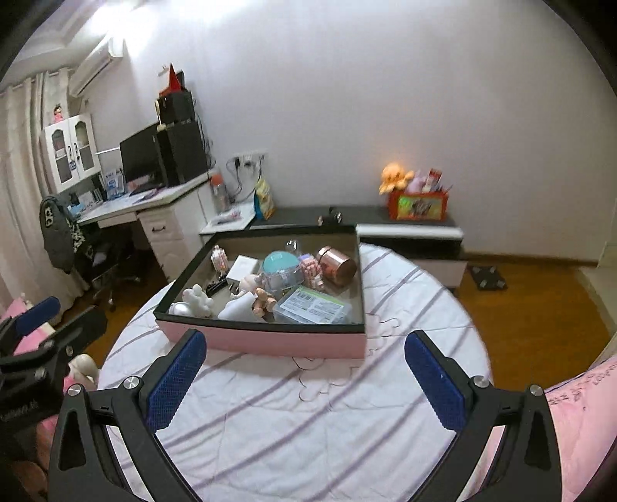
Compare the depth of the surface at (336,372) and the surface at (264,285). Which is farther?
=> surface at (264,285)
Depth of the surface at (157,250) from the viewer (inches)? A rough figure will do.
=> 50
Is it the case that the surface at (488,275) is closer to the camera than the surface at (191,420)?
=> no
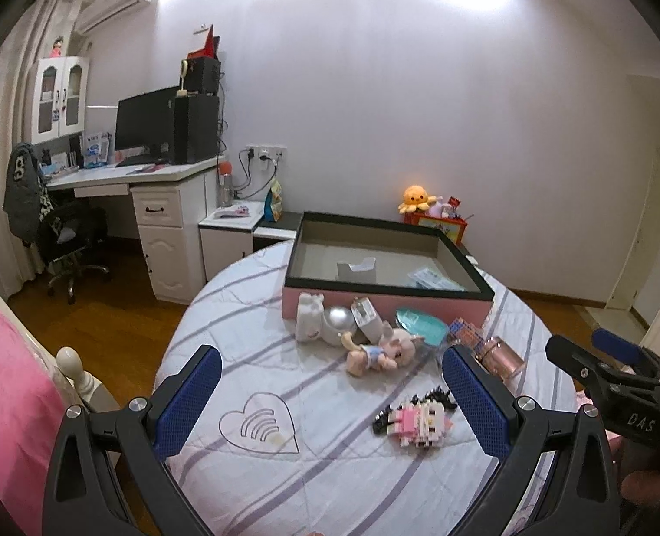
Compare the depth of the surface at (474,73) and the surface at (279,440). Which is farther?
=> surface at (474,73)
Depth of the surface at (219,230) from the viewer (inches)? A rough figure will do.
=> 49
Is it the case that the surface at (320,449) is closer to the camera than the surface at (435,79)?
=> yes
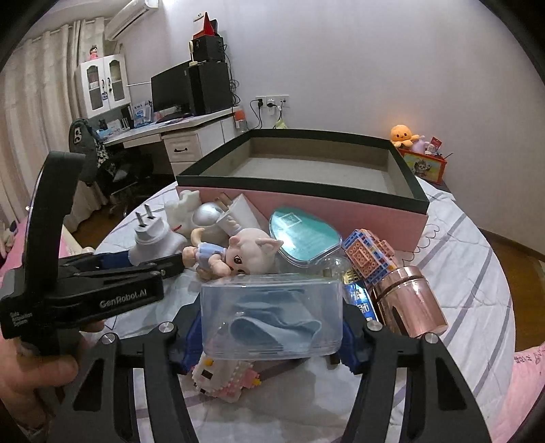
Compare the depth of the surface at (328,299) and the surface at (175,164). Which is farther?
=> surface at (175,164)
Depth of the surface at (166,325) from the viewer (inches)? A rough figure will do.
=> 3
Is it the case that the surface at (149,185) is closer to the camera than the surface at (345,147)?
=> no
